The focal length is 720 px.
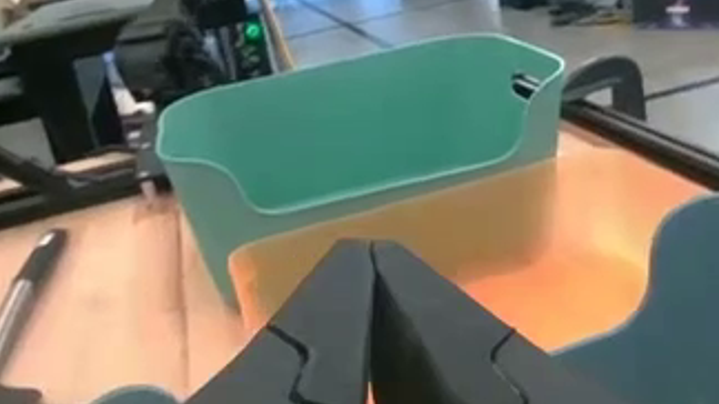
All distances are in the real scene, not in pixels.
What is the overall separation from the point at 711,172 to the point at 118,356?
44.1 cm

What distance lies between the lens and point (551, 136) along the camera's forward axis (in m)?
0.47

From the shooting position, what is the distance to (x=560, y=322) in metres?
0.42

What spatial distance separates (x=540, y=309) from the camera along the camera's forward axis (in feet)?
1.43

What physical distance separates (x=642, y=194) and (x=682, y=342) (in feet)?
0.78

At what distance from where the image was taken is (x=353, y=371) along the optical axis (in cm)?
6.8

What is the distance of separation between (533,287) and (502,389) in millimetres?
408

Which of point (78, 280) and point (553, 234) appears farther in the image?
point (78, 280)

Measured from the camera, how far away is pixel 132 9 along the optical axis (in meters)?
1.11

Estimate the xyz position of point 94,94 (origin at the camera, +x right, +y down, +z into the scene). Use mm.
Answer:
(-458, -186, 1206)

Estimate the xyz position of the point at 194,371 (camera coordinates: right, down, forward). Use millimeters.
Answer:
(-101, 103, 441)

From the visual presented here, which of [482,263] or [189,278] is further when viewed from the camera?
[189,278]

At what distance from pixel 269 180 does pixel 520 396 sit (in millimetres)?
561

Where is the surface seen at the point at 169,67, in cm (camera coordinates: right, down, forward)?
(-18.7, -13.2, 69.2)

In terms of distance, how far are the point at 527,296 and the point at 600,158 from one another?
0.373 feet

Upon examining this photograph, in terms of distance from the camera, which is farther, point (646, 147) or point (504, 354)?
point (646, 147)

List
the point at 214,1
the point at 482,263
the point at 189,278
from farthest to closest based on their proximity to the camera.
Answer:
the point at 214,1
the point at 189,278
the point at 482,263

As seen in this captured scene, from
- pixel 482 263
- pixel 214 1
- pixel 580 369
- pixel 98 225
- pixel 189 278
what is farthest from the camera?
pixel 214 1

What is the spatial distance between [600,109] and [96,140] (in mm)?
859

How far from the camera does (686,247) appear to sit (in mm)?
281

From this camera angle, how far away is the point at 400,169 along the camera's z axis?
0.66 meters

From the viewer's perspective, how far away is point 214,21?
122.8 cm

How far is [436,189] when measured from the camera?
1.485ft
